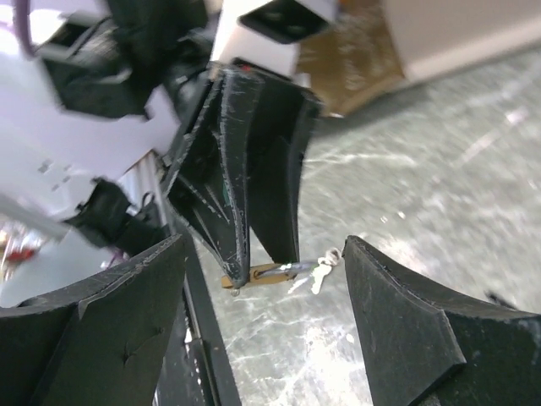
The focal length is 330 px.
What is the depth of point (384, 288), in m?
0.10
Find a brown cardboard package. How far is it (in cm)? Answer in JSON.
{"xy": [350, 63], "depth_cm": 49.1}
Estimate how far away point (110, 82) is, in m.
0.25
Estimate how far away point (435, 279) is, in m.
0.31
